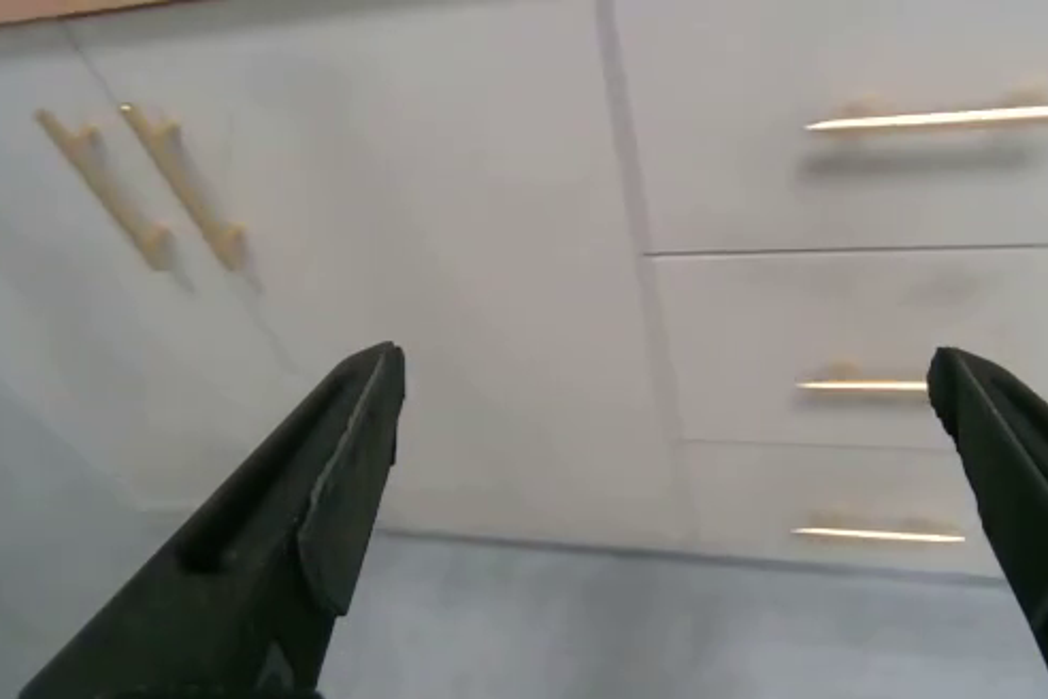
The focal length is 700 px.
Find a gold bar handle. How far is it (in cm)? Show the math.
Location: (220, 233)
Edges: (151, 122), (242, 260)
Span in pixels = √((242 − 151)² + (260 − 122)²) = 165 px
Physical span ≈ 13.2 cm
Distance = focal length × physical span ÷ span in pixels = 700 × 13.2 ÷ 165 = 56.0 cm
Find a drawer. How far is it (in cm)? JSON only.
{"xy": [744, 67], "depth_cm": 43.8}
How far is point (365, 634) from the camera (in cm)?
93.7
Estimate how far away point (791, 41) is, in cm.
42.1
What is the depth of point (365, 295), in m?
0.645
